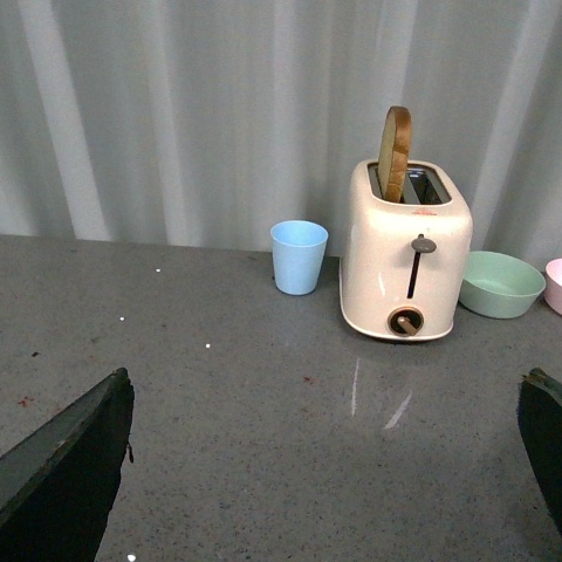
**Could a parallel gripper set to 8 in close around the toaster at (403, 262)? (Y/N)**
Y

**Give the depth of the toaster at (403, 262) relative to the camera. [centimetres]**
50.0 cm

